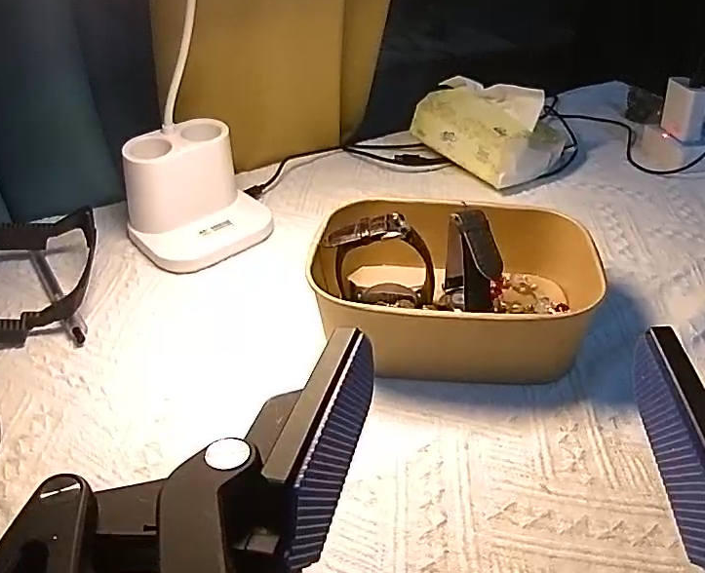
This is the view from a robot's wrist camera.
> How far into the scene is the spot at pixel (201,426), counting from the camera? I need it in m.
The spot at pixel (201,426) is at a depth of 0.309 m.
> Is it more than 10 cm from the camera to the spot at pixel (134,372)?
yep
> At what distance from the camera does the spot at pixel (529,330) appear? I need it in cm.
The spot at pixel (529,330) lies at roughly 29.5 cm from the camera.
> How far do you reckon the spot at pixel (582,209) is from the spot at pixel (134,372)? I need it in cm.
A straight line from the spot at pixel (582,209) to the spot at pixel (134,372) would be 37.2 cm long.
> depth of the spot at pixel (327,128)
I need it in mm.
The camera sees the spot at pixel (327,128) at a depth of 564 mm.
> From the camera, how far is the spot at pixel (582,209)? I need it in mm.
From where the picture was taken, the spot at pixel (582,209) is about 478 mm away.
